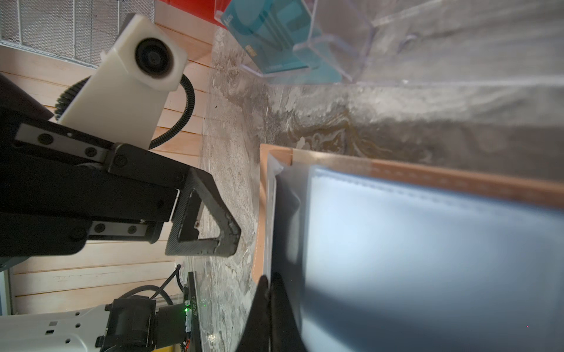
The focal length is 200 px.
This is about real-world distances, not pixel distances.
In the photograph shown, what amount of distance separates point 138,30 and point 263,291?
142 mm

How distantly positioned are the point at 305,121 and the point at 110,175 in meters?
0.127

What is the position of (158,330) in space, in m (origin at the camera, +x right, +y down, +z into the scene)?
(-0.196, 0.255, 0.343)

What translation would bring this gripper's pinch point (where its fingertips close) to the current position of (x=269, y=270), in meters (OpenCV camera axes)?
(-0.002, 0.004, 0.024)

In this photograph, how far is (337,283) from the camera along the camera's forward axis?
0.257ft

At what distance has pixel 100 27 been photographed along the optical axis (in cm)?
39.2

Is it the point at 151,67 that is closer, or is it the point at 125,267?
the point at 151,67

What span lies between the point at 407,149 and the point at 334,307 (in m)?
0.063

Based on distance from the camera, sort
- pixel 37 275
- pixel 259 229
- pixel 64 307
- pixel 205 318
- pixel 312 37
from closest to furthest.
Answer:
pixel 312 37 → pixel 259 229 → pixel 205 318 → pixel 37 275 → pixel 64 307

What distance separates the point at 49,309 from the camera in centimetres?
54.9

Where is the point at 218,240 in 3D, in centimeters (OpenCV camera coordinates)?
(-3.1, 3.7, 11.7)

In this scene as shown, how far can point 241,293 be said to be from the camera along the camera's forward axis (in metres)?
0.192

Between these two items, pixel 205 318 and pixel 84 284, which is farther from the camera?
pixel 84 284

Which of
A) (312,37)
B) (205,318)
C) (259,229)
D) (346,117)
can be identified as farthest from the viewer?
(205,318)

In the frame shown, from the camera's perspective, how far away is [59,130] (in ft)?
0.362

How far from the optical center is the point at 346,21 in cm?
7.6

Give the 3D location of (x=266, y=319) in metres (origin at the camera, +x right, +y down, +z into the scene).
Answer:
(-0.001, 0.046, 0.067)

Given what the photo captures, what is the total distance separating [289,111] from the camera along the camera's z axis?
0.140 meters

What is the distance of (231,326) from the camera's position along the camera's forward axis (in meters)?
0.207

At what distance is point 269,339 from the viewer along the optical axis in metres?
0.063

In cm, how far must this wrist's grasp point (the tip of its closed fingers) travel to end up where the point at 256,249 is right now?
6.6

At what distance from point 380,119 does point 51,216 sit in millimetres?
171

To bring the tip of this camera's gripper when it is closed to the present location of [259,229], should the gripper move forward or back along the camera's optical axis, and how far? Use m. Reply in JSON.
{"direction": "forward", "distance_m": 0.056}

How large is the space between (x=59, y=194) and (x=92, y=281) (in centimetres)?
69.2

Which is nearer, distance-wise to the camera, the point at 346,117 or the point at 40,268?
the point at 346,117

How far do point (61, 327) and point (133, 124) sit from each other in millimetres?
344

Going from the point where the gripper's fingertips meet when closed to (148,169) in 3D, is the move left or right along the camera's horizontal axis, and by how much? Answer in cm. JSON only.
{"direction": "left", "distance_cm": 8.6}
